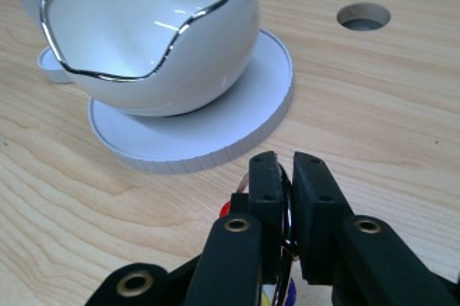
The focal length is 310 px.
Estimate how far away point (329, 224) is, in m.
0.077
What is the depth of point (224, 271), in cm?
5.7
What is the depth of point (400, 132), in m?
0.209
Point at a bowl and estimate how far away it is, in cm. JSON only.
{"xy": [158, 73], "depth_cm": 16.2}
